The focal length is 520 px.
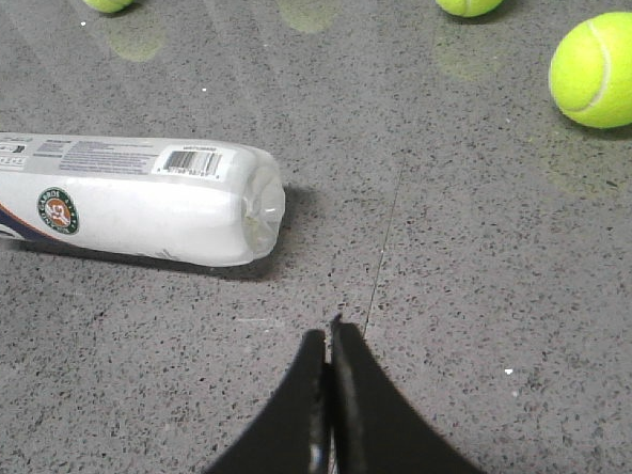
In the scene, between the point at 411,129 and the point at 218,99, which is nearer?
the point at 411,129

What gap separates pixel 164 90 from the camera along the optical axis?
0.49 meters

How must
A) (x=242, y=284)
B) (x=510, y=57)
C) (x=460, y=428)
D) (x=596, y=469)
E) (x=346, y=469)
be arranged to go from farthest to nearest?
(x=510, y=57)
(x=242, y=284)
(x=460, y=428)
(x=596, y=469)
(x=346, y=469)

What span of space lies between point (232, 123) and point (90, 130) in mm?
142

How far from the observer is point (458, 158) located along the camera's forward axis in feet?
1.11

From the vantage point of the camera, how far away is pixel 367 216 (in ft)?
1.07

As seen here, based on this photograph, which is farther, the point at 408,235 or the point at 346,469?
the point at 408,235

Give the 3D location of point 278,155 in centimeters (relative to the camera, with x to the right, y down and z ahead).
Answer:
(-2.8, -6.0, 38.5)

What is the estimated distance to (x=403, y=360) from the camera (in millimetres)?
260

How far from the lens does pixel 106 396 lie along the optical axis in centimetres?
28.9

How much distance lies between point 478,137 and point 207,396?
233 mm

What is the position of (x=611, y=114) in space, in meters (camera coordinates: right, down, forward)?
(0.170, -0.071, 0.298)

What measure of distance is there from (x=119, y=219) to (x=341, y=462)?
0.23 metres

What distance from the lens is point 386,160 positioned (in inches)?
13.89

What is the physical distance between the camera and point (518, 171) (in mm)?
319

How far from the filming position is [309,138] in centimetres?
38.9

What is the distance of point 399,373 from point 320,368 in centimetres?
17.3

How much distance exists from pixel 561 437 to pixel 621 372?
0.137ft

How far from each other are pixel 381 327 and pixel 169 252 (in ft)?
0.41

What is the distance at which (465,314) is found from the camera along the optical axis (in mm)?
268

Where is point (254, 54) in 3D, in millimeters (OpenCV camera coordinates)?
(-57, -170, 488)

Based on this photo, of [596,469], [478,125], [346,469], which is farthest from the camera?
[478,125]

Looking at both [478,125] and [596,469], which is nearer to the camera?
[596,469]
